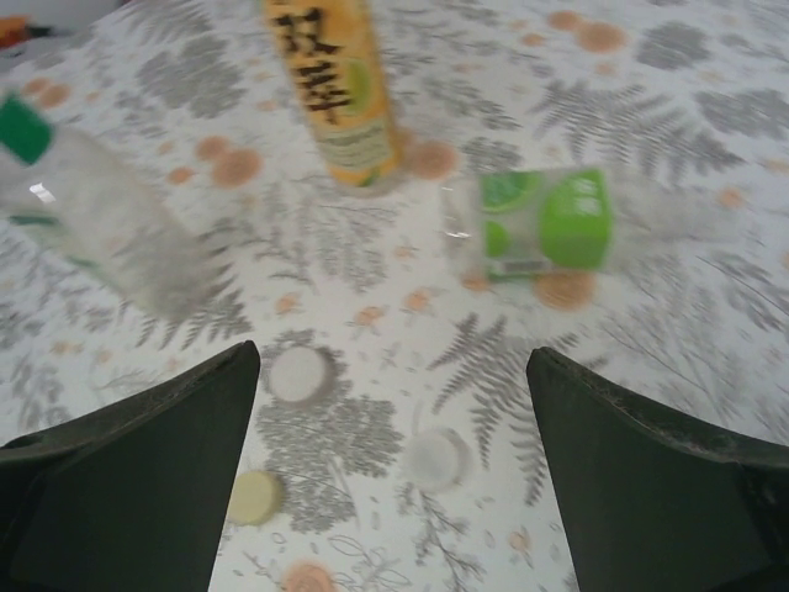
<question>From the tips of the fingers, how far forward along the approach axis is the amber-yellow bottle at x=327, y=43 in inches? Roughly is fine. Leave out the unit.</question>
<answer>8</answer>
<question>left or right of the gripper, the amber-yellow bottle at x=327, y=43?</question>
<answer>left</answer>
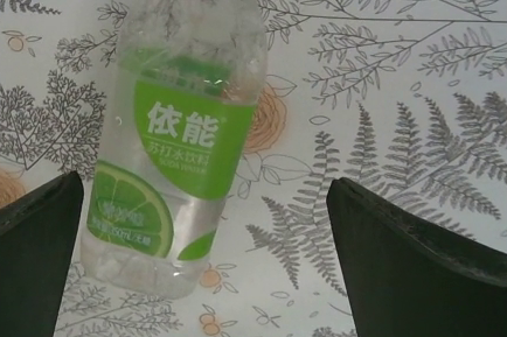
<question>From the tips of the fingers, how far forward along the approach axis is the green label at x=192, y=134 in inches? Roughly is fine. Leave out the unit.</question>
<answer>1</answer>
